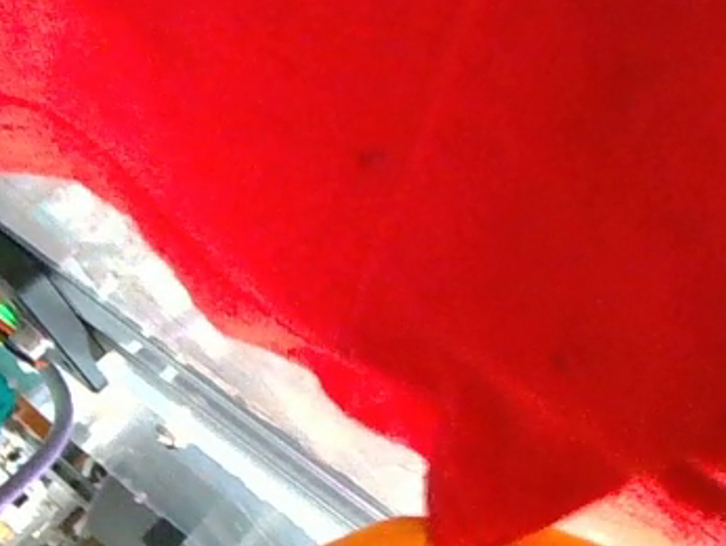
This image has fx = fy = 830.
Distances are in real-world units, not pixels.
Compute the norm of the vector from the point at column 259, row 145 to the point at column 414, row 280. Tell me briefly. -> About 1.9 centimeters, straight-line.
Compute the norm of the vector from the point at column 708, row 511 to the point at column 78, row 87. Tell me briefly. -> About 7.2 centimeters, straight-line.
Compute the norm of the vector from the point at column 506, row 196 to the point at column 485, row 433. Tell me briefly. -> About 2.5 centimeters, straight-line.
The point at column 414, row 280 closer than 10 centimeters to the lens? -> Yep
